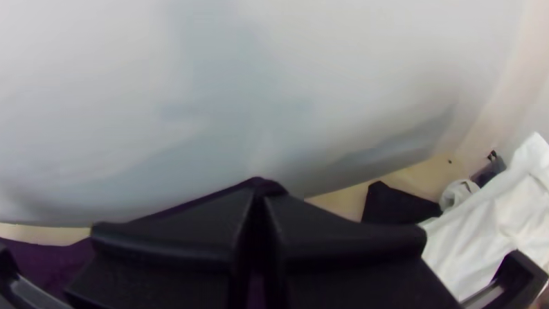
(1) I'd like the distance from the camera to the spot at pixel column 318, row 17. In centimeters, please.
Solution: 19.6 cm
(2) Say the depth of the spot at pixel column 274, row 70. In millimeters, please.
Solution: 231 mm
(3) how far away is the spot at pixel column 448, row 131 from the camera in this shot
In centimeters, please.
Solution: 46.4 cm
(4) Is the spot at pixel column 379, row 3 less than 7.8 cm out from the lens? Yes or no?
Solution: no
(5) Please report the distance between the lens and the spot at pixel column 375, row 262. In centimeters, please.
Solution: 4.1 cm
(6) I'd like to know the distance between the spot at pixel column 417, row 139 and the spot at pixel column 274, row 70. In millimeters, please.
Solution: 363 mm
